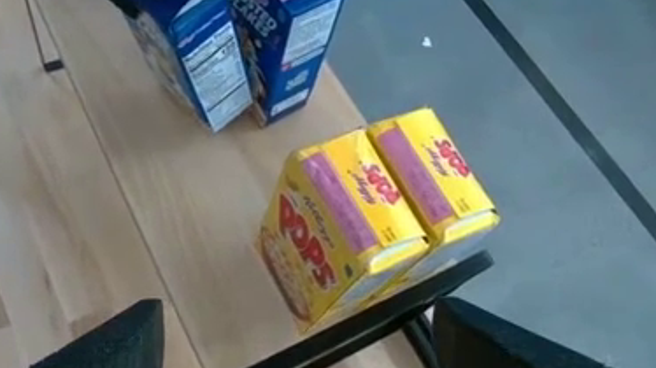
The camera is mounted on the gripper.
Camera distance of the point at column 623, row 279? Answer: 1.717 m.
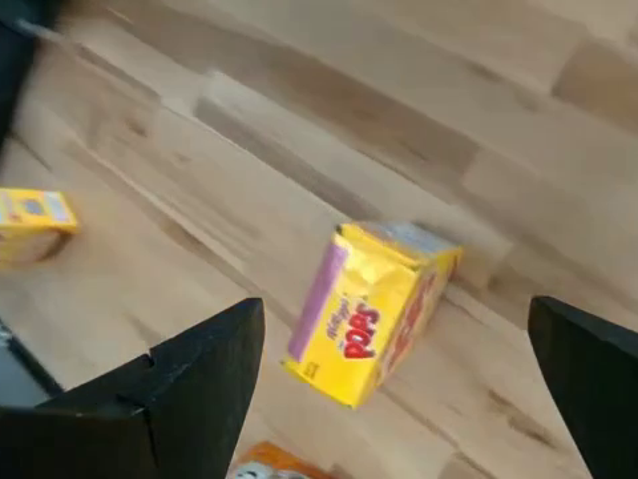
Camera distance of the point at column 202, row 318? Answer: 0.382 m.
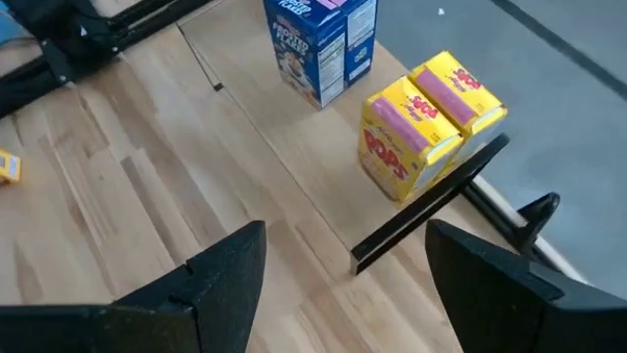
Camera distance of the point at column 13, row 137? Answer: 0.612 m.
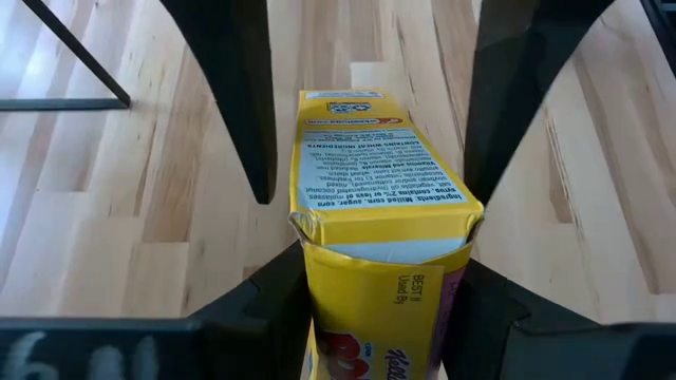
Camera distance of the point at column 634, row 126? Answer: 0.310 m.
